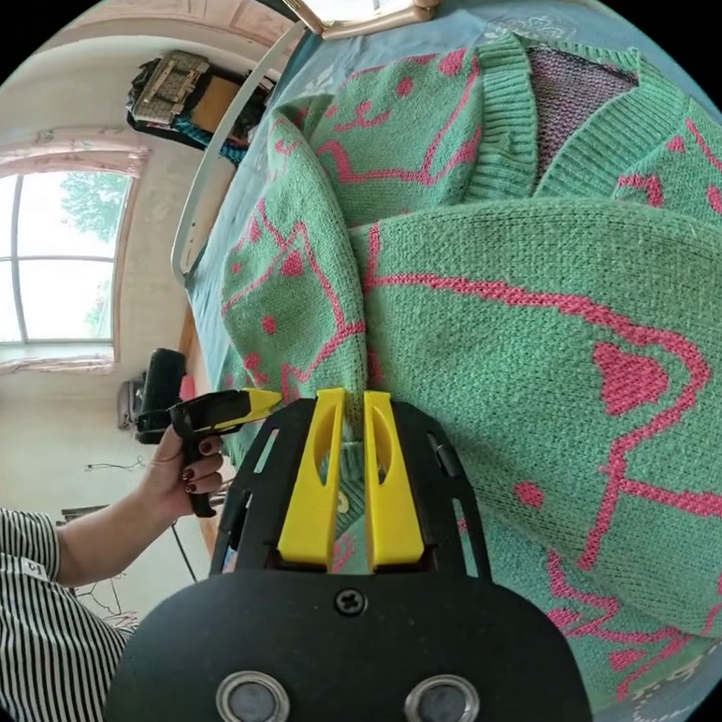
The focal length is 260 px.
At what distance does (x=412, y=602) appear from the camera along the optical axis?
0.038 m

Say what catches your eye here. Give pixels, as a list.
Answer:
- window [48,252]
- green knitted jacket [555,338]

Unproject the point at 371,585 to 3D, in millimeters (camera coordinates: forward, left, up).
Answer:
(41, -3, -46)

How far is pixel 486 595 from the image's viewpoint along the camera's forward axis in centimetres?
3.8

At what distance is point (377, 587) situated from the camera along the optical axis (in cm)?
4.1

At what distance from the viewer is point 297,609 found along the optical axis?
0.035 meters

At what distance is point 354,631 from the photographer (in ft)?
0.105

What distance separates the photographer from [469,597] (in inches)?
1.49

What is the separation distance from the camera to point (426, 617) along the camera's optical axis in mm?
35

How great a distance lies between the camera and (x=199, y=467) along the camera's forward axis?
0.192m

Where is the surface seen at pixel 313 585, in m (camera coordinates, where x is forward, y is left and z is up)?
(0.040, 0.009, -0.045)
